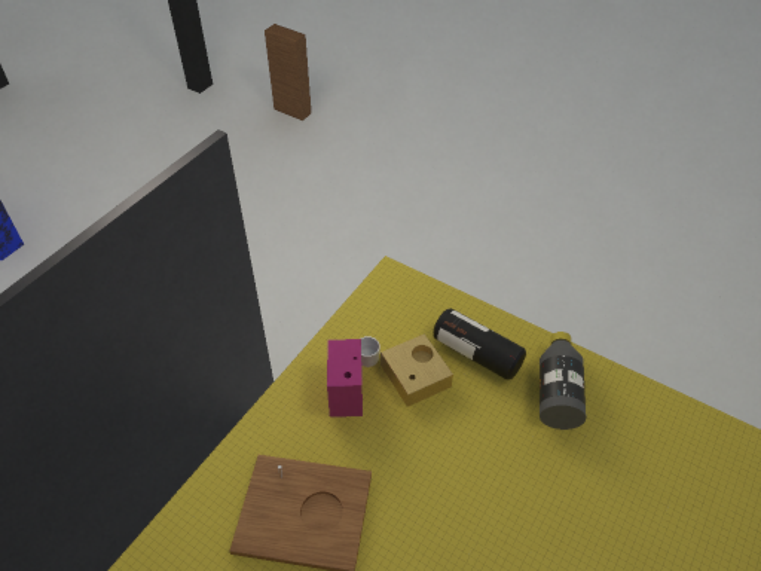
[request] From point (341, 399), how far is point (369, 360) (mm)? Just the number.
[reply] 97
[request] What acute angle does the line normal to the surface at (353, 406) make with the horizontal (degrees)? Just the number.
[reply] 0
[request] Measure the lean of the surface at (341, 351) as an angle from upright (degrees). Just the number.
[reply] 90
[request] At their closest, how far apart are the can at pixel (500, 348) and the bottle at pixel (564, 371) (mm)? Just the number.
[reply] 20
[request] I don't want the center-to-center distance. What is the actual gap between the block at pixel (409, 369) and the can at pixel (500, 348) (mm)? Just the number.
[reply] 14
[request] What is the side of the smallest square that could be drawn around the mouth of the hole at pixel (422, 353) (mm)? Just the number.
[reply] 32
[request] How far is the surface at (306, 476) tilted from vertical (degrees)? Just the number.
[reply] 90
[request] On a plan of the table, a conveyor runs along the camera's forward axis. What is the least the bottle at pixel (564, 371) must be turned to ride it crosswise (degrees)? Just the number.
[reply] 81
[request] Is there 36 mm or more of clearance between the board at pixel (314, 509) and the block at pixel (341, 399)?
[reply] Yes
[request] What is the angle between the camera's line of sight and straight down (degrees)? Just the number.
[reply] 41
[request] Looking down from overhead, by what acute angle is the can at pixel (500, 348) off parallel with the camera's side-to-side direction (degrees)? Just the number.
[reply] 36
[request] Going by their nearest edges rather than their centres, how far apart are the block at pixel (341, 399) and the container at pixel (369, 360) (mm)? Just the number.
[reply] 7
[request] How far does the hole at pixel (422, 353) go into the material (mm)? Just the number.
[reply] 15
